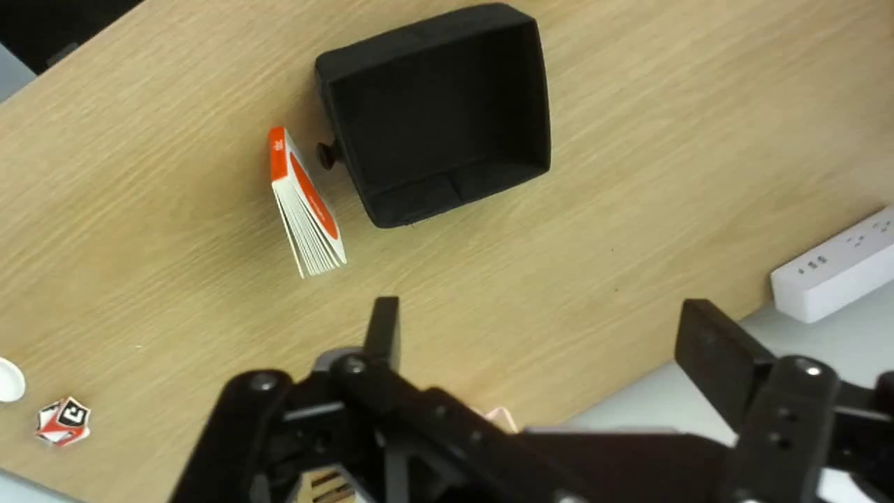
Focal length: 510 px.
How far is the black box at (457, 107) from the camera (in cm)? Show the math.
Physical size ≈ 17.4 cm
Opposite edges: (334, 148), (544, 80)
Apparent size = √((544 − 334)² + (148 − 80)²) = 221 px
Distance from the camera = focal length × physical size ÷ apparent size = 510 × 17.4 ÷ 221 = 40.2 cm
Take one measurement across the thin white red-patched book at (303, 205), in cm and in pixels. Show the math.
Physical size ≈ 12.4 cm
Opposite edges: (278, 127), (325, 271)
Apparent size = √((325 − 278)² + (271 − 127)²) = 151 px
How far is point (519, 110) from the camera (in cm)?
45.6
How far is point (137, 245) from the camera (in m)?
0.448
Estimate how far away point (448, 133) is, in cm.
46.6
